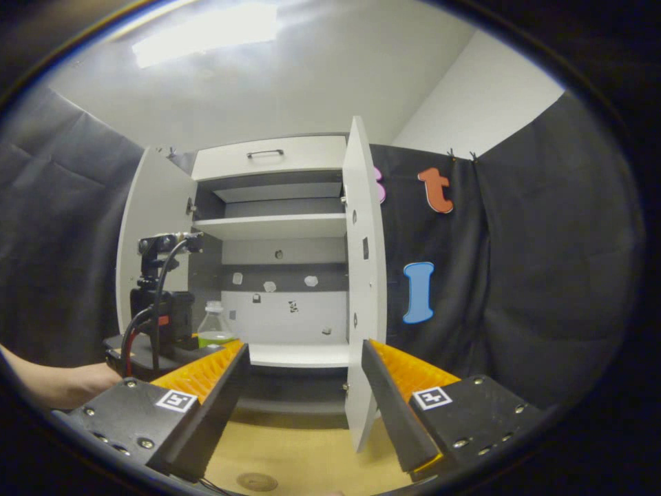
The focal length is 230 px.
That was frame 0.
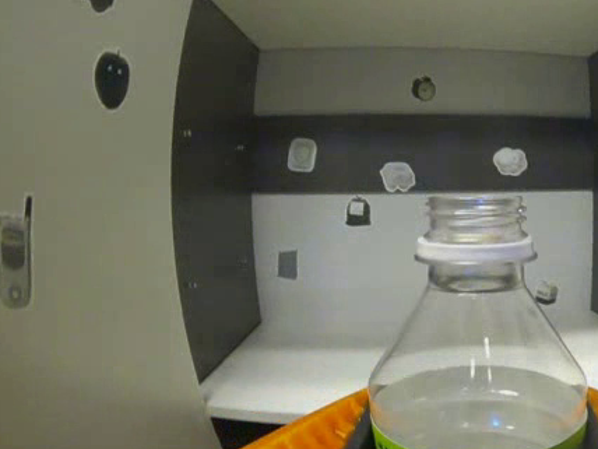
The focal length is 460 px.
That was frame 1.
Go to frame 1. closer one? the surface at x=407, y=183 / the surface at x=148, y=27 the surface at x=148, y=27
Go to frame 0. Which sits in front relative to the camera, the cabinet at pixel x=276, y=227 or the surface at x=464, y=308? the cabinet at pixel x=276, y=227
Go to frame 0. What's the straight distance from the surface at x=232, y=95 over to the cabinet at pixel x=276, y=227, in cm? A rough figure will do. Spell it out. one hundred eighty-one centimetres
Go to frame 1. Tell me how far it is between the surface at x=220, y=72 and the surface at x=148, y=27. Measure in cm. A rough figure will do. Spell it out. nineteen centimetres
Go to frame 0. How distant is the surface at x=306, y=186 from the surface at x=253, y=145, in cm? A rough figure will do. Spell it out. twenty-five centimetres
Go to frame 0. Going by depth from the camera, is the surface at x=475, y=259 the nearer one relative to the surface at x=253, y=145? no
